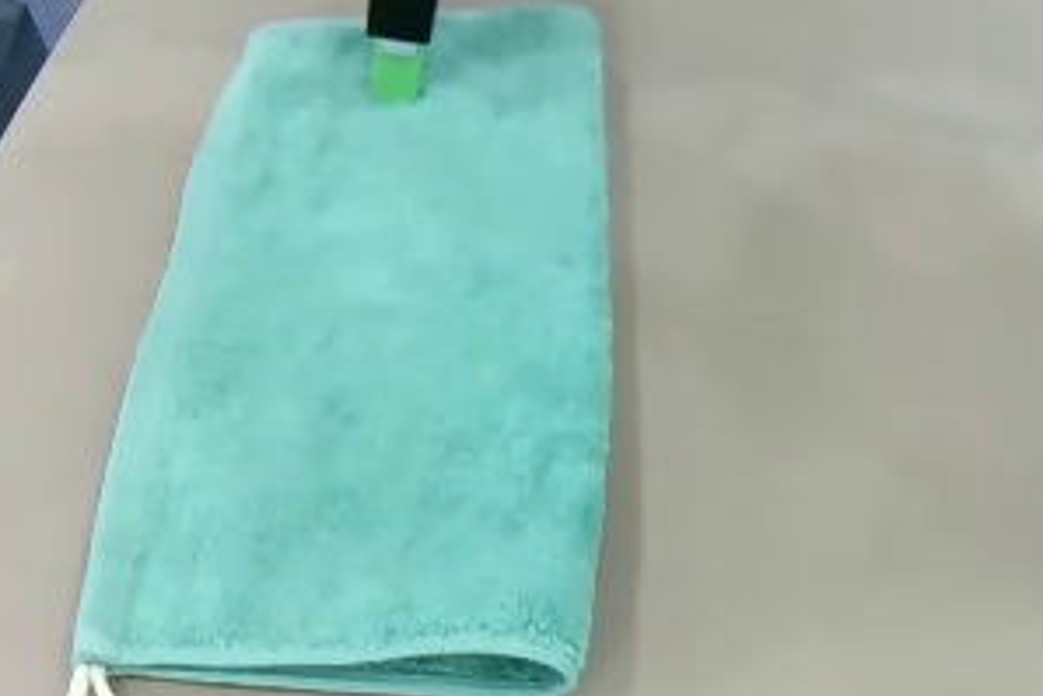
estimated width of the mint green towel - 7.0 in
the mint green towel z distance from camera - 18.1 in
